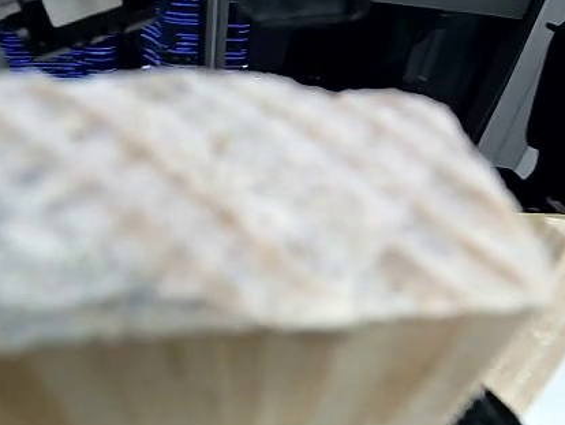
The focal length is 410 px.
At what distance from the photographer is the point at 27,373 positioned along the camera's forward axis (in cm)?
3.6

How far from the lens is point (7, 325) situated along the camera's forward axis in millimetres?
34

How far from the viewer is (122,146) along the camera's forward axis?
0.043m

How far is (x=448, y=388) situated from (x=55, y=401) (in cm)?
4.6

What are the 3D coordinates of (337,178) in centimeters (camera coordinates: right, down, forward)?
(0.6, -0.4, 4.8)

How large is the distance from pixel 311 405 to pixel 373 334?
0.012 meters

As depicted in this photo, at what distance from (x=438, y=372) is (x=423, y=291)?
1.2 centimetres

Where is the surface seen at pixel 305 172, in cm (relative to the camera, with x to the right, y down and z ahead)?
(0.2, -0.4, 4.7)

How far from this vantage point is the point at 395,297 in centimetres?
4.3

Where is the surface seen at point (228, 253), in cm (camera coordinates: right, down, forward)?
(-0.5, 0.4, 4.0)

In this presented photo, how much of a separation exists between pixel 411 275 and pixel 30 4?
108mm

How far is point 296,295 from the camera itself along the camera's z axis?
4.1cm

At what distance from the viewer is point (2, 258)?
35 millimetres

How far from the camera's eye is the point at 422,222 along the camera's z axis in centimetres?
4.7

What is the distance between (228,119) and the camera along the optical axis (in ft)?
0.160

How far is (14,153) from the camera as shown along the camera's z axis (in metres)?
0.041
